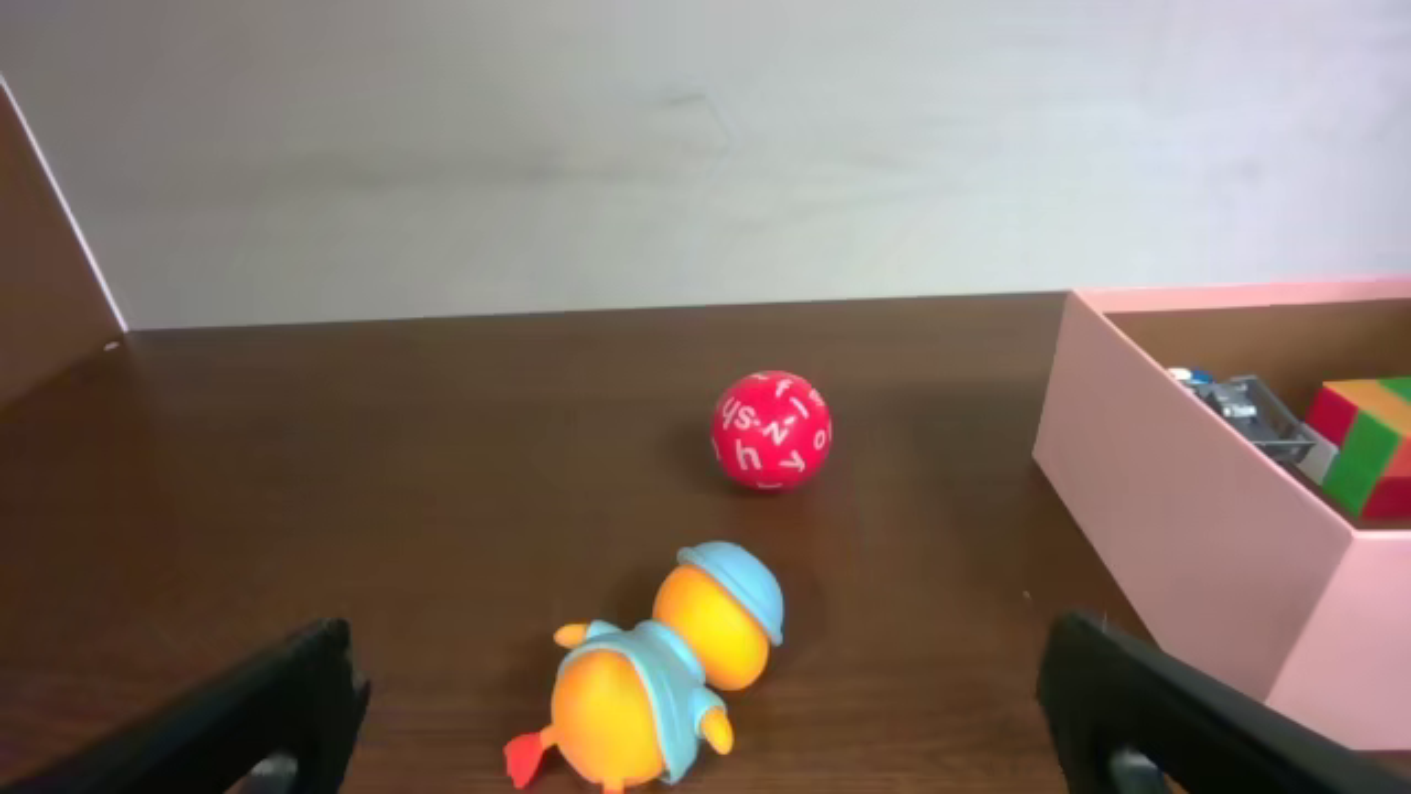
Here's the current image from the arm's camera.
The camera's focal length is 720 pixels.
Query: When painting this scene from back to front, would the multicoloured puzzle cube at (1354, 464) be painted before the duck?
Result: yes
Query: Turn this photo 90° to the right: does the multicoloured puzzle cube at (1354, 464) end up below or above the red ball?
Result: below
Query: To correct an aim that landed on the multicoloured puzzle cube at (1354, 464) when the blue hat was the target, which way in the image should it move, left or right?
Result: left
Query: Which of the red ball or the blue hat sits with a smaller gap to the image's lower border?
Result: the blue hat
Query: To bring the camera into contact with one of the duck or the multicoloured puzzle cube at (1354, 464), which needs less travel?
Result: the duck
